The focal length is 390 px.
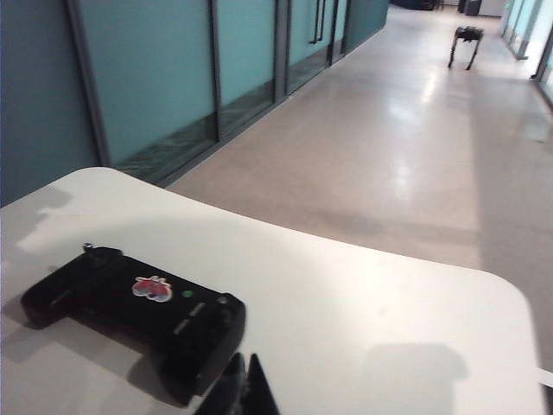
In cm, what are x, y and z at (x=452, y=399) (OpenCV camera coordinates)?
(15.7, 17.7, 36.2)

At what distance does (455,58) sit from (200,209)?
18.093 feet

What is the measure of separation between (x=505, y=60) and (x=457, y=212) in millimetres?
4329

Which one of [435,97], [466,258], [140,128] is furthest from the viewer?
[435,97]

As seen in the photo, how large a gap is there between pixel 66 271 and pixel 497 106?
3966 mm

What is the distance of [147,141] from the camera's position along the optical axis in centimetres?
189.2

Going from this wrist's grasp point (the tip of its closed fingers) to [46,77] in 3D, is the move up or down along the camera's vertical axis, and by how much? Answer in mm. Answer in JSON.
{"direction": "up", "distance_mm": 464}

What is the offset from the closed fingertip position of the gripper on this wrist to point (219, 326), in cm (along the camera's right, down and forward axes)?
(-5.2, 7.9, 28.6)

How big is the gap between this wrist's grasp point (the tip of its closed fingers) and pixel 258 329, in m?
0.338

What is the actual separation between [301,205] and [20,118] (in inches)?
47.70

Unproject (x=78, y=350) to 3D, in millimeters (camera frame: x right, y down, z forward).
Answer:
(-200, 142, 388)

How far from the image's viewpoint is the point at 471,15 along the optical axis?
7.180 m

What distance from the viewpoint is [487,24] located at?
22.121 feet

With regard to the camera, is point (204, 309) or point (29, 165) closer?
point (204, 309)

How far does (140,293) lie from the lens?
41.9cm

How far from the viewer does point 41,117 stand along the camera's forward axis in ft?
4.351

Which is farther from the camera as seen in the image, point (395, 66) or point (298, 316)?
point (395, 66)

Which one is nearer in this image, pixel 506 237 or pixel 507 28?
pixel 506 237

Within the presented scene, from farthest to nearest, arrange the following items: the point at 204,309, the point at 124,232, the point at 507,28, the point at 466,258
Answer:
the point at 507,28 > the point at 466,258 > the point at 124,232 > the point at 204,309

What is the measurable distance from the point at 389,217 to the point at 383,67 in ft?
11.203

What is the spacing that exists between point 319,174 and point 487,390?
1963 millimetres

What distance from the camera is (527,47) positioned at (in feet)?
16.580

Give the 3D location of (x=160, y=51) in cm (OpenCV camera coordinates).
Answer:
(-56.3, -71.9, 183.4)

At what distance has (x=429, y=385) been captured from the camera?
37.4 centimetres

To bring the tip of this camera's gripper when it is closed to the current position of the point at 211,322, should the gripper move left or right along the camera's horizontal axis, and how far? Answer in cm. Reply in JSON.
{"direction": "left", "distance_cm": 6.0}

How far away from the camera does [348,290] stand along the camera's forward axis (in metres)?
0.477

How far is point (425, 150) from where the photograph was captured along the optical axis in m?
2.669
